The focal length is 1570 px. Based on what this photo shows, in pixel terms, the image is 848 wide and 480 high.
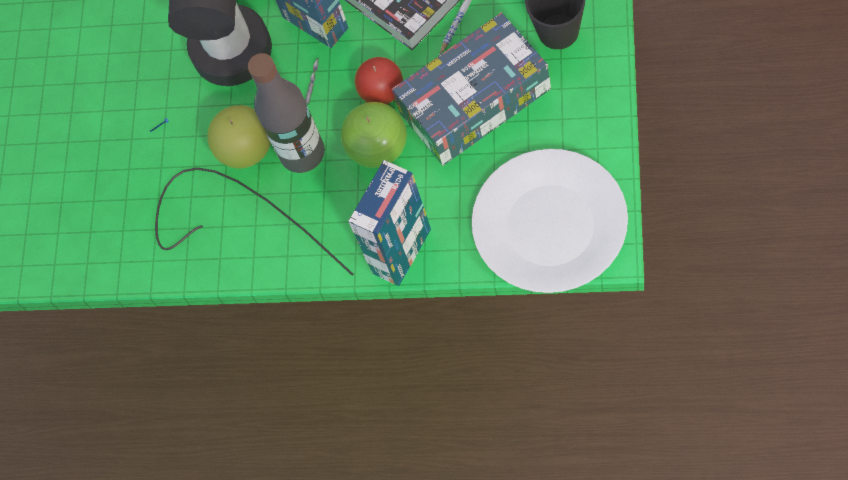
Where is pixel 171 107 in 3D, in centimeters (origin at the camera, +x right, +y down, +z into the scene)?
(-33.0, -17.3, 205.5)

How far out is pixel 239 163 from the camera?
1.963 m

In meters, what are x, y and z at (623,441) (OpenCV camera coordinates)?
(0.347, 0.351, 2.738)

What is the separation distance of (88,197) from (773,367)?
1303 mm

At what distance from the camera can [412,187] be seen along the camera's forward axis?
180.8 cm

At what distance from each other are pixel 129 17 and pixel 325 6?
30.5 cm

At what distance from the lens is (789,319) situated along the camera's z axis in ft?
9.124

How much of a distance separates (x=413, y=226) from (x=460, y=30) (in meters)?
0.313

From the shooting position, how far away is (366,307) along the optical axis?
2.895 m

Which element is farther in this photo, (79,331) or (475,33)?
(79,331)

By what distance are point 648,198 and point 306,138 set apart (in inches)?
44.39

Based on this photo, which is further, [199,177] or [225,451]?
[225,451]

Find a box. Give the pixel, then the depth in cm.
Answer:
[472,88], 193.0 cm

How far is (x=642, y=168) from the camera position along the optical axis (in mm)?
2927

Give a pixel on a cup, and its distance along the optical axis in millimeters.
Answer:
(556, 21), 2023 millimeters

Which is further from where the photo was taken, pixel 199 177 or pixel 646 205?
pixel 646 205

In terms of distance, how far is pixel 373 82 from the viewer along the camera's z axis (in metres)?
1.968

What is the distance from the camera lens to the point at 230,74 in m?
2.025

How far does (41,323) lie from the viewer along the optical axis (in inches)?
116.93
